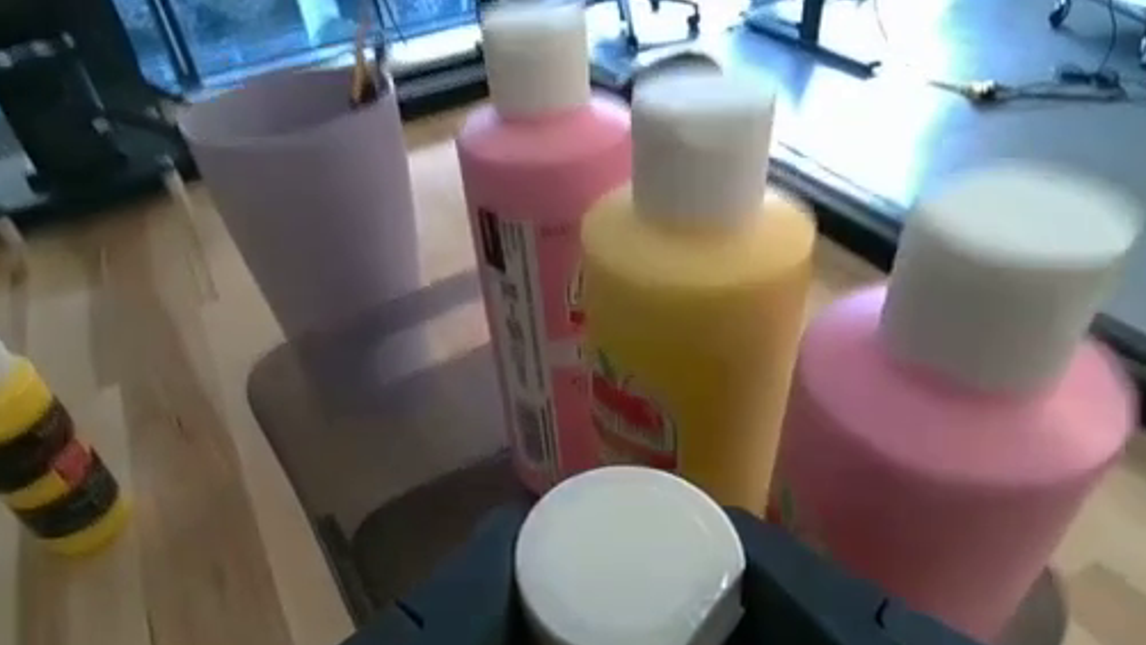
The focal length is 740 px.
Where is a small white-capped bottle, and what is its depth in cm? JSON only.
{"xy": [627, 566], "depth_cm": 7.8}
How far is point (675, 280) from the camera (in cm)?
14.0
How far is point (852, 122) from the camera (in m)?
2.455
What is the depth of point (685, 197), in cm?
13.8
